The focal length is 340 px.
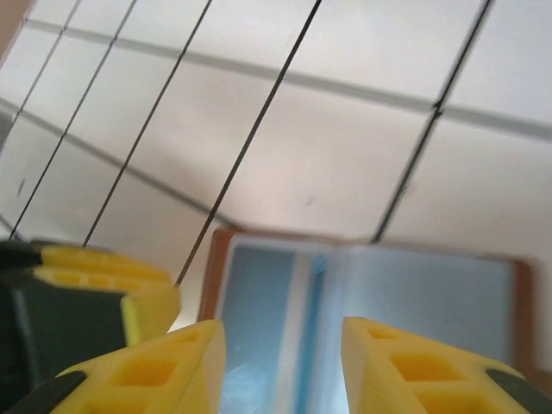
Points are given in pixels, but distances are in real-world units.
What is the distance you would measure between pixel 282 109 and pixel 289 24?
65 mm

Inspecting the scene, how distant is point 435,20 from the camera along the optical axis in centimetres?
18.4

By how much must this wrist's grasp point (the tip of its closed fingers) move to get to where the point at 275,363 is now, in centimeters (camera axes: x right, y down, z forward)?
(-0.2, 3.9, 7.0)

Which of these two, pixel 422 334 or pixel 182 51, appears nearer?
pixel 422 334

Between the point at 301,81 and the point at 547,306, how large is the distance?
16.9cm

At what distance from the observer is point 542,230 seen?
0.140 meters

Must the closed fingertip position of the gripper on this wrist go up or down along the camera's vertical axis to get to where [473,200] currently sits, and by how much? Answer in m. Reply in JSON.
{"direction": "up", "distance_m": 0.039}

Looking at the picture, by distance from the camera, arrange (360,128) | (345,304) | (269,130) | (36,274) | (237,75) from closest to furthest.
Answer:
(36,274) → (345,304) → (360,128) → (269,130) → (237,75)

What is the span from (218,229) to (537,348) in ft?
0.532

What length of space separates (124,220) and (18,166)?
0.176 metres

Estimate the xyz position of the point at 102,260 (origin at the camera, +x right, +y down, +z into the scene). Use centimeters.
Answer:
(-9.0, 2.6, 17.5)

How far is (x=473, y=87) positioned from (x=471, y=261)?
0.282 feet

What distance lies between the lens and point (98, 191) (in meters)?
0.272

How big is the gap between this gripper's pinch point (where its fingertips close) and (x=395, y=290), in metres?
0.077

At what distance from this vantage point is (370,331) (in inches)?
3.14

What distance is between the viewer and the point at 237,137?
22.3 cm

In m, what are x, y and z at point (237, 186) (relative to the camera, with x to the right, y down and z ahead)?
(-0.024, -0.015, 0.213)

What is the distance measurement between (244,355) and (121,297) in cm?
7.0

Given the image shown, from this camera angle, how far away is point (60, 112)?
327mm

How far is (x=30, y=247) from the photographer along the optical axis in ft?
0.526

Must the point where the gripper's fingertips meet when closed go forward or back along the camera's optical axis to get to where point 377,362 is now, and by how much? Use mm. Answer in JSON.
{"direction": "back", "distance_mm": 27}

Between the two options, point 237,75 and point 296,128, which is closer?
point 296,128

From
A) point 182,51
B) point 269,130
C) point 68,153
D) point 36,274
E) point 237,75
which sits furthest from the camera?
point 68,153

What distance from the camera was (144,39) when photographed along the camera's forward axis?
0.974ft

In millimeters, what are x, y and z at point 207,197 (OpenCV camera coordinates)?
(-44, -9, 221)

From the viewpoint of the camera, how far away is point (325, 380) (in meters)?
0.152

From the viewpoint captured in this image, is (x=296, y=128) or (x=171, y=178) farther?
(x=171, y=178)
